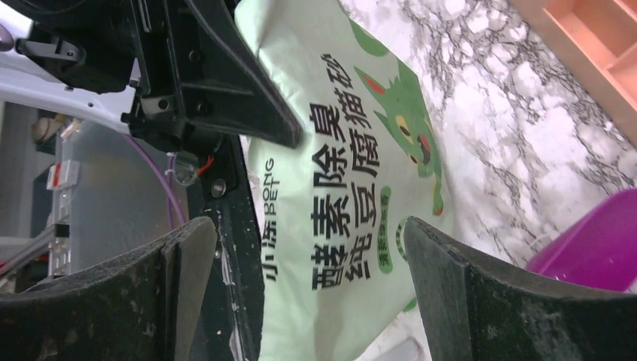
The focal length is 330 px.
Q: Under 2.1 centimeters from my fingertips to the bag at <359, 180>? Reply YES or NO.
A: NO
